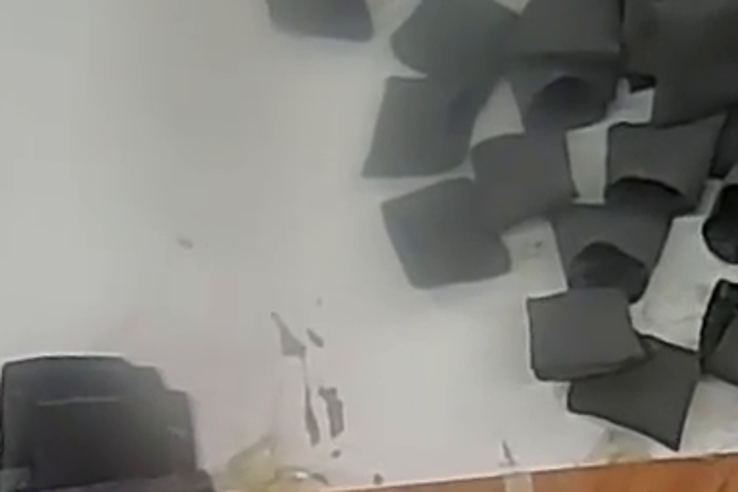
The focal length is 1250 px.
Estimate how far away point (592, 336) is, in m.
0.417
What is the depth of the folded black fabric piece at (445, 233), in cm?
45.6
